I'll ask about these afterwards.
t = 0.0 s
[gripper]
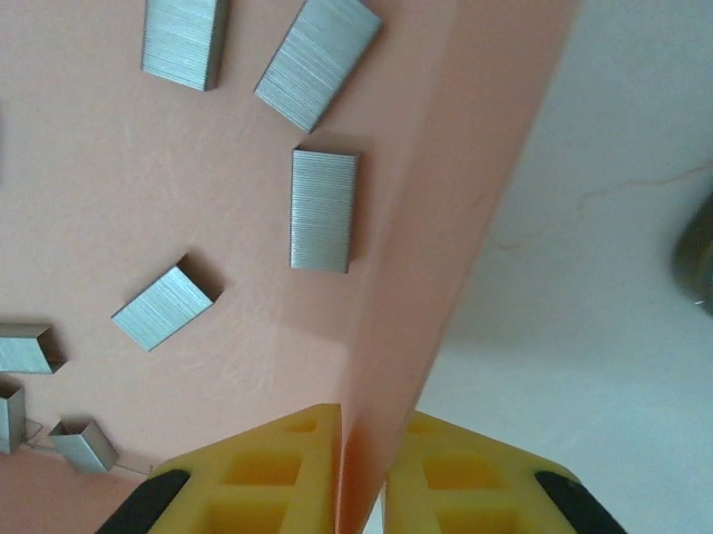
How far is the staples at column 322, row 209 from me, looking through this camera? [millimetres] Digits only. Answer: 87
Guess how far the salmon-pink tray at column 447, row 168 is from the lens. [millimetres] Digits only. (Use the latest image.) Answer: 66
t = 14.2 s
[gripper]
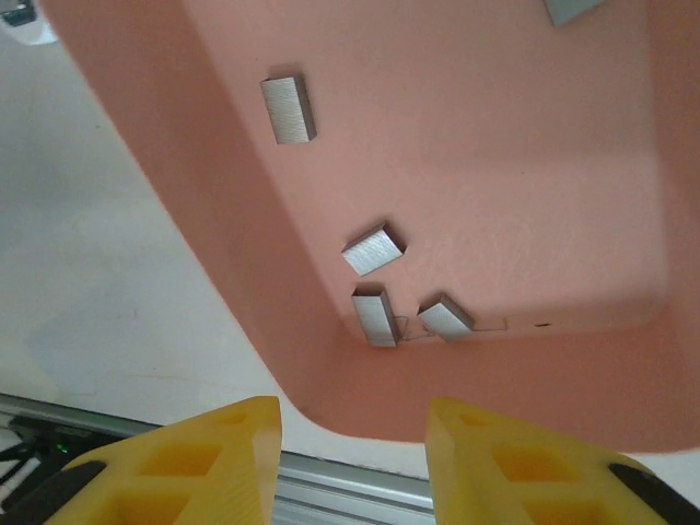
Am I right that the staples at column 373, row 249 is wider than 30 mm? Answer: No.
